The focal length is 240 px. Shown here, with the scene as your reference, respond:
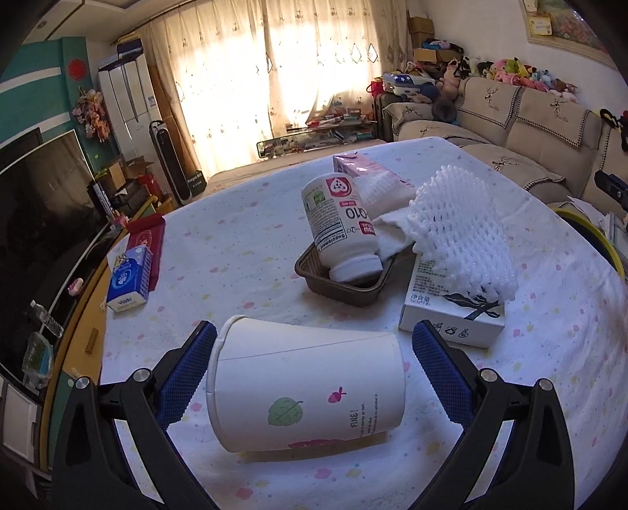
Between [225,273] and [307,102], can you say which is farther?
[307,102]

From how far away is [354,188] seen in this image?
7.16 inches

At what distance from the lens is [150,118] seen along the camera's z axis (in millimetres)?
1630

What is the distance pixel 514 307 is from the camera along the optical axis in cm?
14.6

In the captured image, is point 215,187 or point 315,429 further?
point 215,187

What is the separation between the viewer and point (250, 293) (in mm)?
207

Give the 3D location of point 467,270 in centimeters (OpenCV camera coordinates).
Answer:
(9.4, 0.7, 12.4)

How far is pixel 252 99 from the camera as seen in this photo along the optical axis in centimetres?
214.6

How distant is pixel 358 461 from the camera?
98mm

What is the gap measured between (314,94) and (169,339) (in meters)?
2.788

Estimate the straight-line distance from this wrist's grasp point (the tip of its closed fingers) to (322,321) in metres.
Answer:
0.047

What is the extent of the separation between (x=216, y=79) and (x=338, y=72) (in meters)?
1.315

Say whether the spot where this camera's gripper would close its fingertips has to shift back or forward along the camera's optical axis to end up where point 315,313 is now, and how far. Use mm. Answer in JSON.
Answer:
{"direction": "forward", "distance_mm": 51}

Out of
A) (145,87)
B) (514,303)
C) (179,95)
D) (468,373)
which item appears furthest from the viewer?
(179,95)

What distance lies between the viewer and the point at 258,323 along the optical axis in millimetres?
119

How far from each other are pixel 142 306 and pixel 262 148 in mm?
2408

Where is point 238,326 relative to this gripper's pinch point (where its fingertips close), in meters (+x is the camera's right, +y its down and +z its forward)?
(-0.036, -0.001, -0.017)

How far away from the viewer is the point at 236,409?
0.085 meters

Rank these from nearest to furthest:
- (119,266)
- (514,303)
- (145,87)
(514,303) < (119,266) < (145,87)

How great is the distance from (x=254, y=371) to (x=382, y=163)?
0.350 m

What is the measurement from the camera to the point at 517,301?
0.487 ft

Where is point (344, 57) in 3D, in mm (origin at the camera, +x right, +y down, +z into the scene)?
(361, -2205, 1953)

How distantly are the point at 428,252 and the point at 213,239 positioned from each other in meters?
0.240

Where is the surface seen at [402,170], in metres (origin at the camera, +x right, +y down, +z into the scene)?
(0.140, -0.136, 0.336)

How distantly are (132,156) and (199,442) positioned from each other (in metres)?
2.496

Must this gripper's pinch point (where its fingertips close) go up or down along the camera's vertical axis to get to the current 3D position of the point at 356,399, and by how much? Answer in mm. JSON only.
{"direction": "down", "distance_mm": 23}
